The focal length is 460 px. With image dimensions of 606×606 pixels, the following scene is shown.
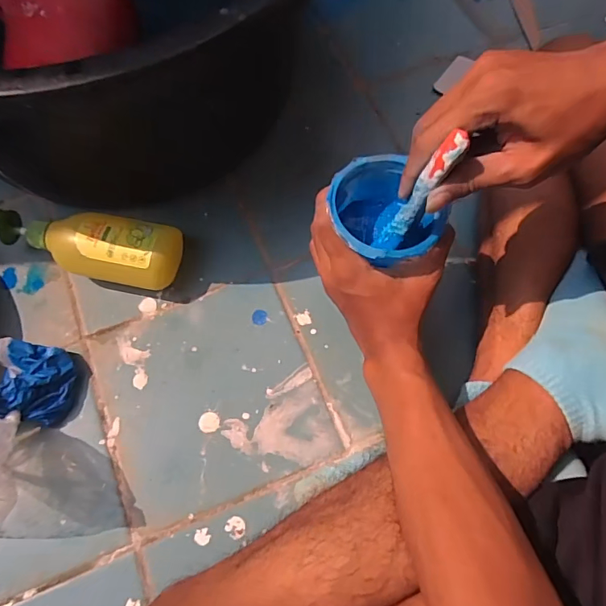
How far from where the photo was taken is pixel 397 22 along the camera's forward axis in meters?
0.633

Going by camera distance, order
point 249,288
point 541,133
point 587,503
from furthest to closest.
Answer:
point 249,288 → point 587,503 → point 541,133

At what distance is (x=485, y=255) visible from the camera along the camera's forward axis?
469 mm

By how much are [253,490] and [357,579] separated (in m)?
0.156

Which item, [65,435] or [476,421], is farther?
[65,435]

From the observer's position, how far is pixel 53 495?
1.348ft

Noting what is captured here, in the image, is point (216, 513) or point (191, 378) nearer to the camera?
point (216, 513)

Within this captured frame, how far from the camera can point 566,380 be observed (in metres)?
0.348

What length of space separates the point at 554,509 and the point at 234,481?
0.257 metres

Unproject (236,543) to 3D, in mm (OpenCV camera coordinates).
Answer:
(-58, 207, 397)

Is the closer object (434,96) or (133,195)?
(133,195)

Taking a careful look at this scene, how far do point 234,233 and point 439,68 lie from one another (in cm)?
36.1

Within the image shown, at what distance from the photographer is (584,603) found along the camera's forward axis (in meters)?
0.286

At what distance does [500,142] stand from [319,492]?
273 millimetres

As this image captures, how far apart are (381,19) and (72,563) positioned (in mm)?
727

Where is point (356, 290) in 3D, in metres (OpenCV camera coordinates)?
(0.042, -0.009, 0.356)

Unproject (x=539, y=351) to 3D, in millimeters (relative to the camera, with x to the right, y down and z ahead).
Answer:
(187, 38, 366)

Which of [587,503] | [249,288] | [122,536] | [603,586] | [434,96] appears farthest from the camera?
[434,96]

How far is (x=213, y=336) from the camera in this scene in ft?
1.537

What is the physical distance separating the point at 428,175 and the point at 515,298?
0.200 meters

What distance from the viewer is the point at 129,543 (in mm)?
398

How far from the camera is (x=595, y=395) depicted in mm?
341

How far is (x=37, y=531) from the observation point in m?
0.399
